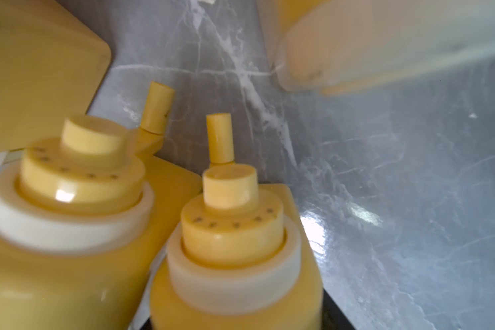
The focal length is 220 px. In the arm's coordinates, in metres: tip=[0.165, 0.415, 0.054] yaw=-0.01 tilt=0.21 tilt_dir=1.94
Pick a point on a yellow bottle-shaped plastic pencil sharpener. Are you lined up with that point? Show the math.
Yellow bottle-shaped plastic pencil sharpener: pixel (52, 246)
Spot straight below the gripper: (255, 240)
Gap right in the picture ≈ -0.039 m
Gap up in the picture ≈ 0.046 m (measured in the arm's xy plane; from this camera angle, the point appears below the landing spot)
Picture right, in the arm's axes = (cos(yaw), sin(yaw)) = (cos(-0.01), sin(-0.01)) = (1.000, -0.010)
Picture up, in the arm's axes = (-sin(yaw), cos(yaw)) = (0.010, 1.000)
Move = gap right × picture right + gap up × picture up = -0.039 × (1.000, -0.010) + 0.046 × (0.010, 1.000) = (-0.039, 0.046) m
Goal = tip + move = (0.165, 0.415) + (-0.039, 0.046) = (0.126, 0.461) m
Distance to move = √((-0.039)² + 0.046²) = 0.060 m
Lined up (within 0.02 m)? 0.060 ≥ 0.02, so no
